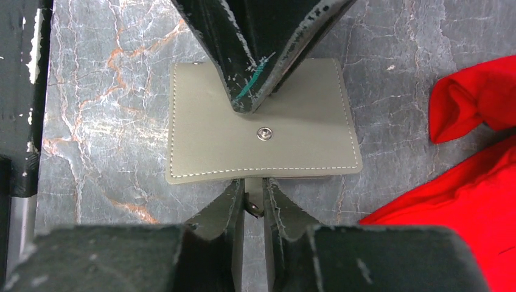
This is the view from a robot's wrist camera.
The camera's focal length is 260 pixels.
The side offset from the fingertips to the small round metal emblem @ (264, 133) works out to 0.2 in to the right.
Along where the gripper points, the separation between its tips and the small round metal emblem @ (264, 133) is 0.6 in.
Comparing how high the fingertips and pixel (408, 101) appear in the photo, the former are lower.
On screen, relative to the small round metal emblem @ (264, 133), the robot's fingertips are lower.
